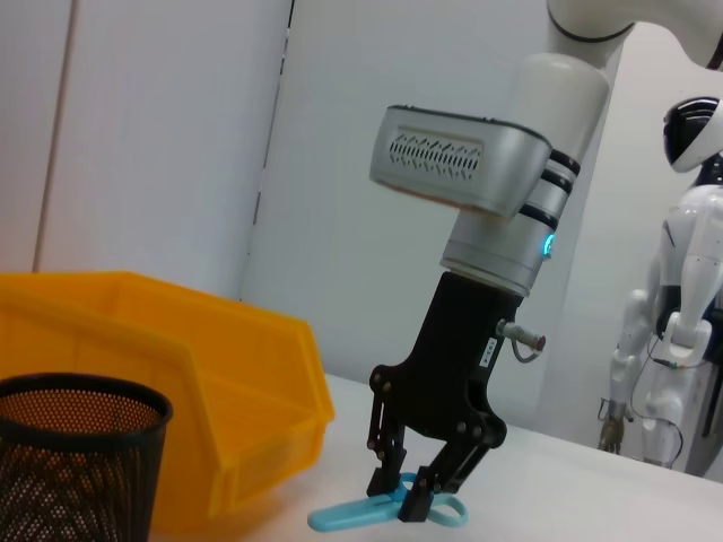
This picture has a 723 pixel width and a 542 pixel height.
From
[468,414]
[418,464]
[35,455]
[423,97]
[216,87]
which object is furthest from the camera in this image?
[423,97]

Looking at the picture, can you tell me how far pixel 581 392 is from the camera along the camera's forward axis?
2.508 meters

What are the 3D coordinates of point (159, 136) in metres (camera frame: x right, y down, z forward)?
(-0.180, -0.128, 0.641)

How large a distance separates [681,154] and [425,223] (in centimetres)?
138.1

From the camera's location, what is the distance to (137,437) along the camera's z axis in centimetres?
29.6

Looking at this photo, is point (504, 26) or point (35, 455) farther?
point (504, 26)

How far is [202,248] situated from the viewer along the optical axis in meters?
0.777

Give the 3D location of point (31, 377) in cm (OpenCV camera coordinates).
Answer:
(-15.7, 5.1, 33.8)

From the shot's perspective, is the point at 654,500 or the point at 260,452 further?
the point at 654,500

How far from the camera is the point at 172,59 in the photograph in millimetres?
635

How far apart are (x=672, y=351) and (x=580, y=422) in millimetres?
845

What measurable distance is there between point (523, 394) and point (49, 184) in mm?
559

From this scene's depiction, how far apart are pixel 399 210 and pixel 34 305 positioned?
49.1 centimetres

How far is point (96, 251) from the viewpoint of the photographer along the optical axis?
0.585m

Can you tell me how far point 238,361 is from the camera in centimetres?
52.4

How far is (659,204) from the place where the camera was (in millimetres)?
2431

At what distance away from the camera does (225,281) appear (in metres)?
0.856

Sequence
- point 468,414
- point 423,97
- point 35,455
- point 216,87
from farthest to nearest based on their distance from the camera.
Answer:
point 423,97 > point 216,87 > point 468,414 > point 35,455

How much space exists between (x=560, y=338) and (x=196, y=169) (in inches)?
81.17

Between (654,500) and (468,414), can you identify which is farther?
(654,500)

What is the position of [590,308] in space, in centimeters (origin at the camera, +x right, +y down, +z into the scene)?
(85.4, 12.6, 250.1)

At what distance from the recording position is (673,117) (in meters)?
1.918

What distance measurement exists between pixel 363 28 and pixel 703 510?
64.0cm
